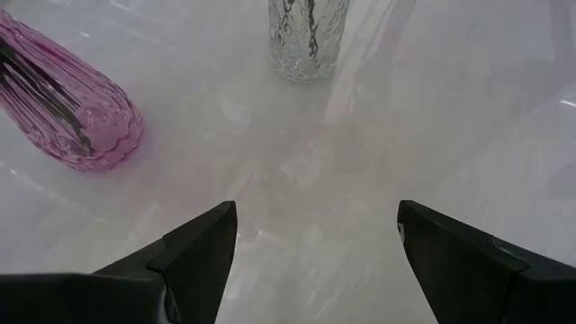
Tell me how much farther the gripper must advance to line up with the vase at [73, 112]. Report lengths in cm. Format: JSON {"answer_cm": 9.7}
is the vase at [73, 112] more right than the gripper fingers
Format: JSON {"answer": false}
